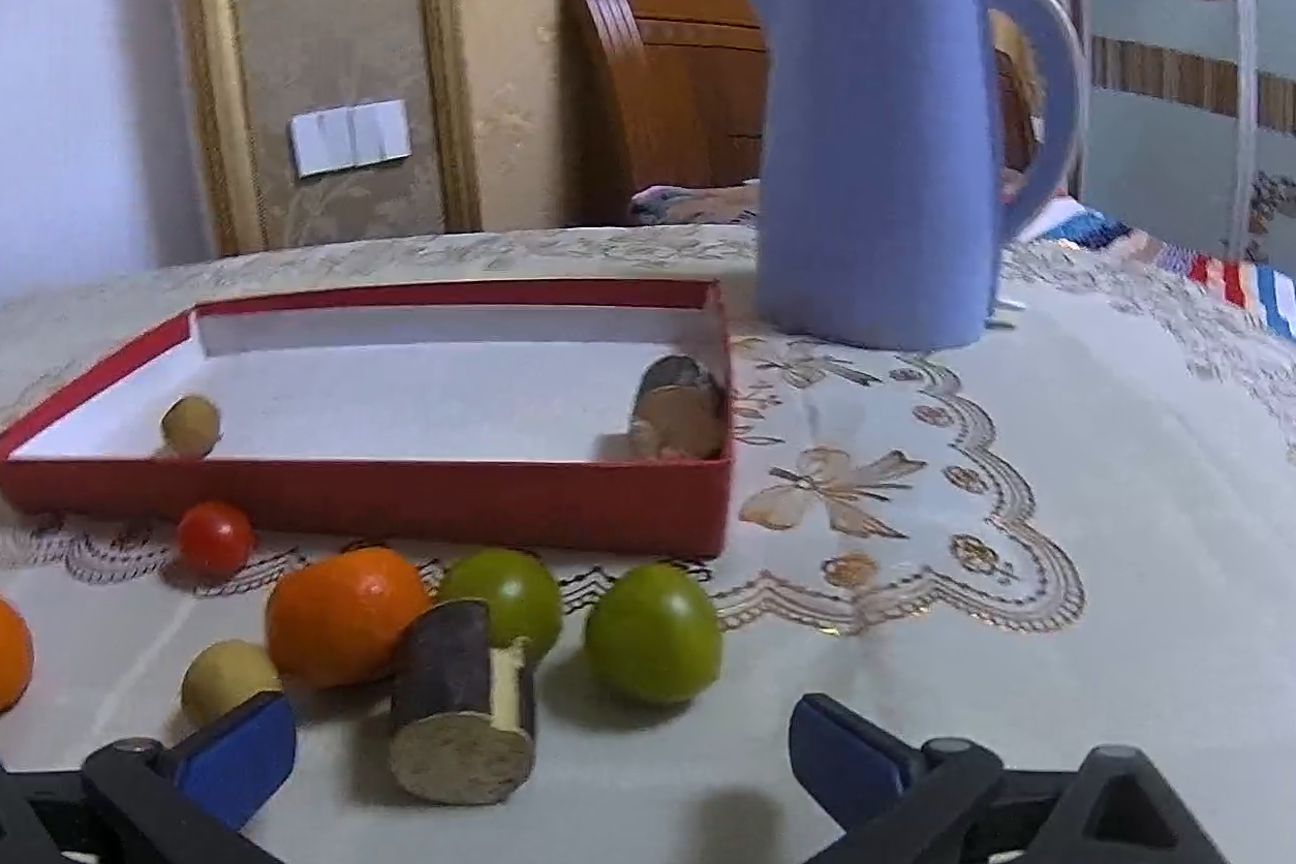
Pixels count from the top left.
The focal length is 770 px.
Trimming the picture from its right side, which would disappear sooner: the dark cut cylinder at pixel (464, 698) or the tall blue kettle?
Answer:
The tall blue kettle.
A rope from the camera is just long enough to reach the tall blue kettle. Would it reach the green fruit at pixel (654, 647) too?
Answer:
Yes.
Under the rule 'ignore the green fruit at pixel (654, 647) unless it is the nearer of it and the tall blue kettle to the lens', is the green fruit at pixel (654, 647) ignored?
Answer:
No.
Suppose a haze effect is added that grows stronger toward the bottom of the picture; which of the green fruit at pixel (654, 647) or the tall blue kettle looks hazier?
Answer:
The green fruit.
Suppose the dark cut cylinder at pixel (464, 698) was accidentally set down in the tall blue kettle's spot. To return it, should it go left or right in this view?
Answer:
Left.
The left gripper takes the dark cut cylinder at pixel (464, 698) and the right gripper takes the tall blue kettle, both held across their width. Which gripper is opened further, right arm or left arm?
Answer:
Right arm.
